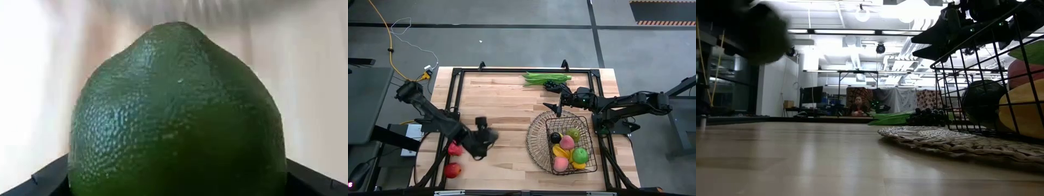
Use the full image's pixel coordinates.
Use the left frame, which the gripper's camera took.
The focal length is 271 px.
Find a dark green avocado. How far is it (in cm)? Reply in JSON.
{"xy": [178, 142], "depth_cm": 6.2}
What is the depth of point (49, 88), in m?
0.298
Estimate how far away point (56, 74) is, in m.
0.302
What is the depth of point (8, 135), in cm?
29.3
